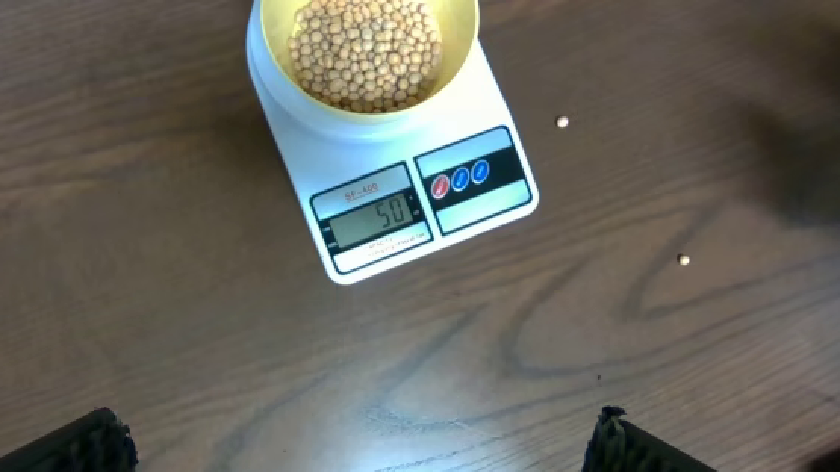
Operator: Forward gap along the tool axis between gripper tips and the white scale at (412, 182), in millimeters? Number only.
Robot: 244
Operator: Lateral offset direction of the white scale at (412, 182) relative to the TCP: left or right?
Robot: right
